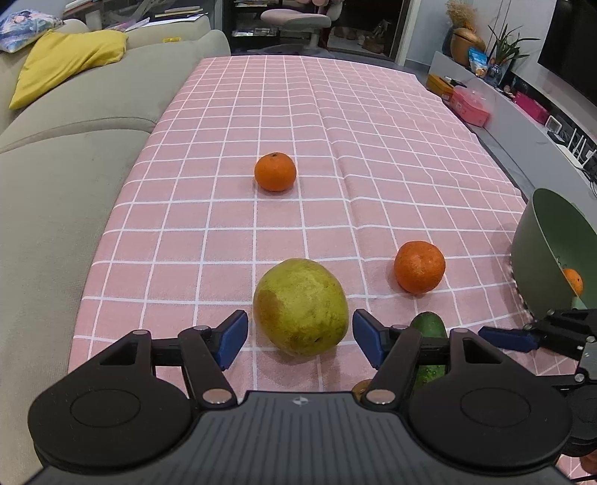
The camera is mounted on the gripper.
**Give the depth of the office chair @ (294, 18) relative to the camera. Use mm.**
around 1312 mm

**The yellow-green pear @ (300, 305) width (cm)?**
around 6.6 cm

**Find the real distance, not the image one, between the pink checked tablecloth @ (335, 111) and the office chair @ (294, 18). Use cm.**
around 152.1 cm

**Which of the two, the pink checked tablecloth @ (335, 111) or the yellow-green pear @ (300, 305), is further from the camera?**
the pink checked tablecloth

